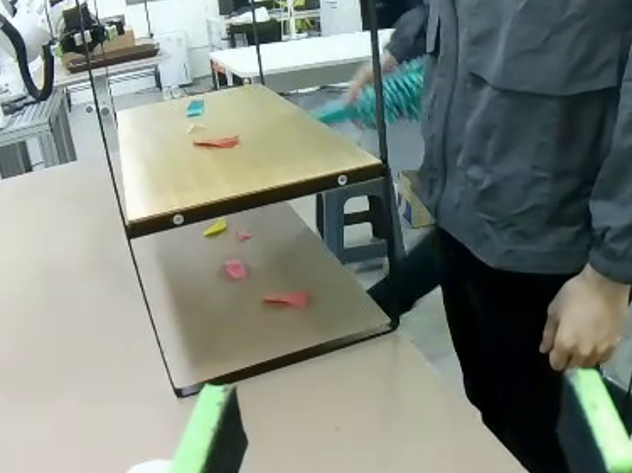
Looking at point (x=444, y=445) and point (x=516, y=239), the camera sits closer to point (x=444, y=445).
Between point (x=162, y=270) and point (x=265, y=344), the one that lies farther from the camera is point (x=162, y=270).
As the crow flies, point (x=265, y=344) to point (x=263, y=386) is 0.059 metres.
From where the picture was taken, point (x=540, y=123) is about 0.569 metres away.
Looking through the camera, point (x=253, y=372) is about 0.512 metres away.
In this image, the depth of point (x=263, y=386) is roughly 0.500 metres.
